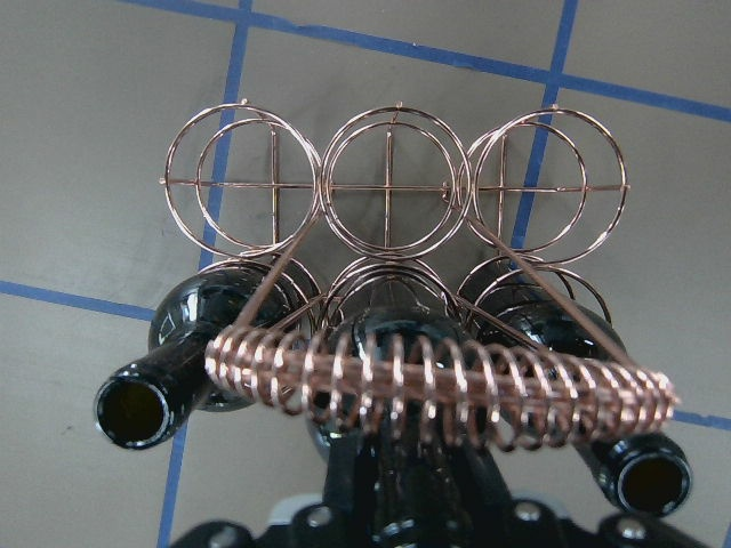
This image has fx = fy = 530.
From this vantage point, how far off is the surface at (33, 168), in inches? about 16.2 in
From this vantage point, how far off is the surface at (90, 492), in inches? about 17.8 in
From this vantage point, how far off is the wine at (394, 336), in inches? about 7.1 in
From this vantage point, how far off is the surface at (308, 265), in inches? about 16.5 in
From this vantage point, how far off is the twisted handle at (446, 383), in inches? about 4.0 in
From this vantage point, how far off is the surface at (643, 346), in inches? about 16.7 in
